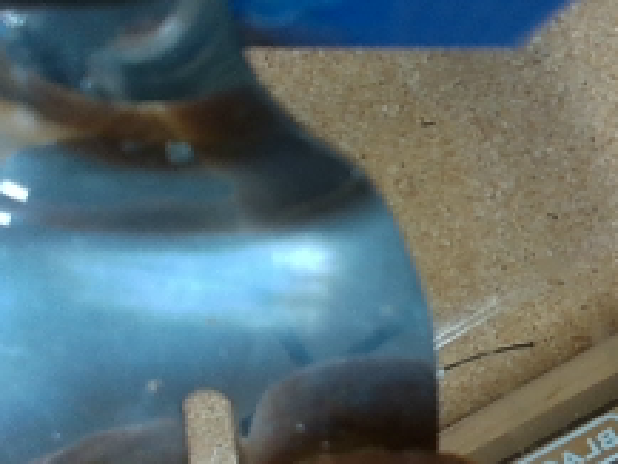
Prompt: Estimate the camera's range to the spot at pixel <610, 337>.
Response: 9.6 in

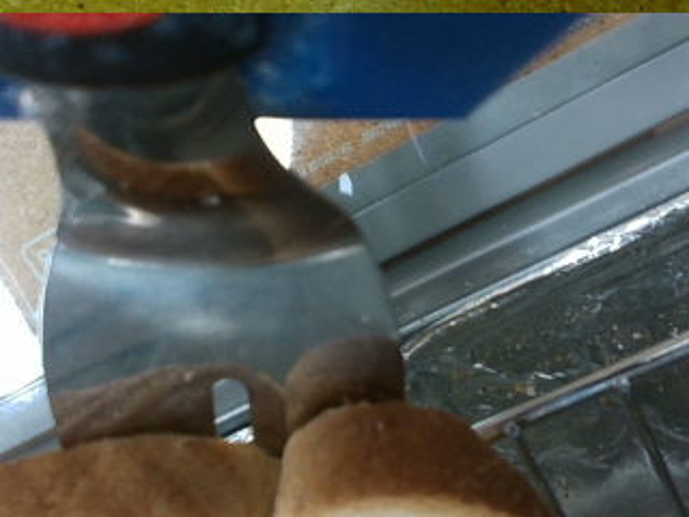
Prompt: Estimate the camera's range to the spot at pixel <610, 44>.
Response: 5.7 in

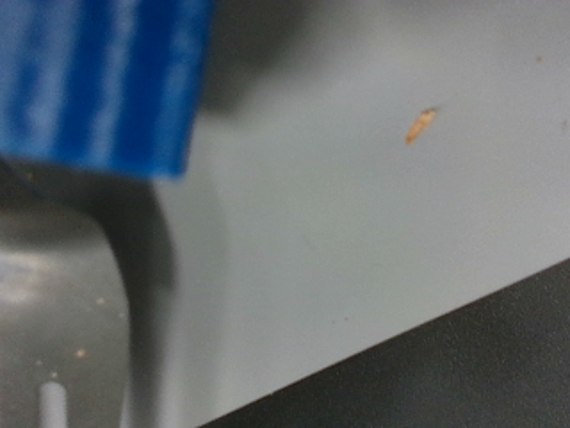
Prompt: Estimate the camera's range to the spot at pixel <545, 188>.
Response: 3.8 in

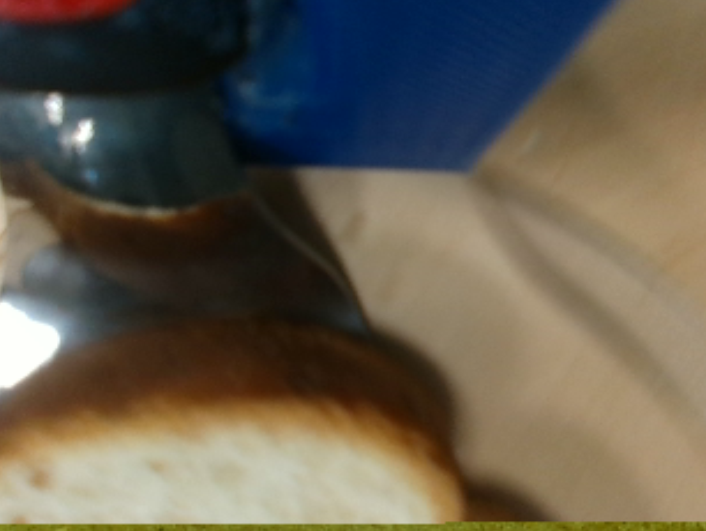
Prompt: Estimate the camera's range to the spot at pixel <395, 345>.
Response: 4.4 in

